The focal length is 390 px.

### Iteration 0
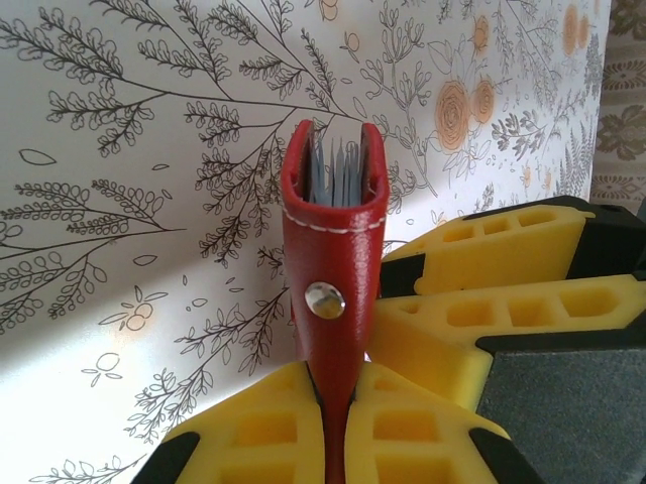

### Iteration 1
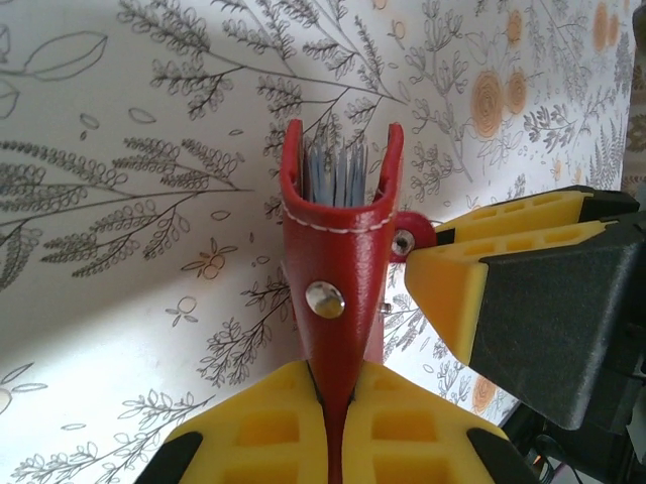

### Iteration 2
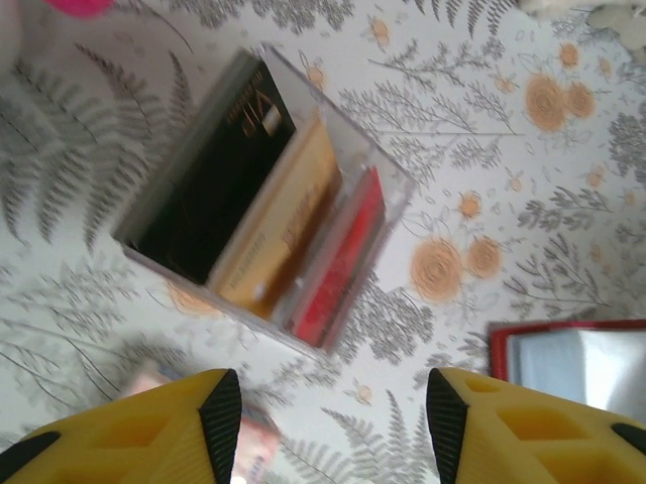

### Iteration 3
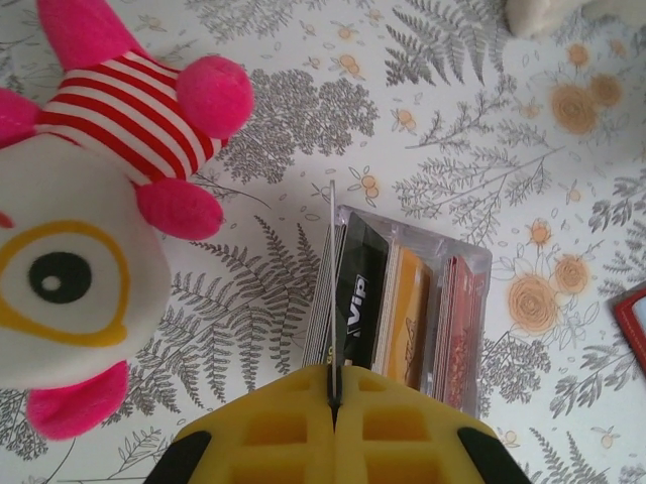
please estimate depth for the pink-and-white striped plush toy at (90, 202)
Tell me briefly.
I'd say 168 millimetres.

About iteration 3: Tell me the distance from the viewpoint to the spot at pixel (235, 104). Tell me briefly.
It's 200 millimetres away.

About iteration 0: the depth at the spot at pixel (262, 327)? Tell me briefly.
Its depth is about 150 millimetres.

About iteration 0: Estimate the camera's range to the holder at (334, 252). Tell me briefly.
It's 58 millimetres away.

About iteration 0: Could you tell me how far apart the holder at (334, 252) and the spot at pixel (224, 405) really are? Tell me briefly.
My estimate is 38 millimetres.

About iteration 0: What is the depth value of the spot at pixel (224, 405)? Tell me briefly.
Roughly 72 millimetres.

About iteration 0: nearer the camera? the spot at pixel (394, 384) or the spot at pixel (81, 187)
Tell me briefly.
Going with the spot at pixel (394, 384).

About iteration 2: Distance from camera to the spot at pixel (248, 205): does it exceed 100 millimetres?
yes

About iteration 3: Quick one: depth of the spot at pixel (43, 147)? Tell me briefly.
167 millimetres from the camera.

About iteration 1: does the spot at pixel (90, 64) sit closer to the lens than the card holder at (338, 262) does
no

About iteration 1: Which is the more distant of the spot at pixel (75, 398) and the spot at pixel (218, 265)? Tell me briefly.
The spot at pixel (218, 265) is the more distant one.

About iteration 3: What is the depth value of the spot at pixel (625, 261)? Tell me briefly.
The depth is 303 millimetres.

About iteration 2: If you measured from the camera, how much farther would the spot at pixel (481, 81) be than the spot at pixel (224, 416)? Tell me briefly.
The spot at pixel (481, 81) sits 207 millimetres further back.

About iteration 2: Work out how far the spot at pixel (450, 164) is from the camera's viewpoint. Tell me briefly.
It's about 272 millimetres away.

